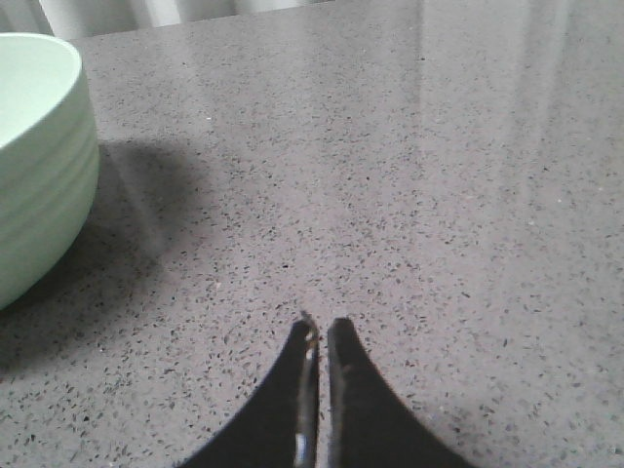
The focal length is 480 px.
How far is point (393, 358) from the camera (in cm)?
20.3
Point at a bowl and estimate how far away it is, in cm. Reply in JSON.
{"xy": [38, 156], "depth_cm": 19.2}
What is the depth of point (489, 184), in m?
0.282
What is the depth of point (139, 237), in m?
0.281
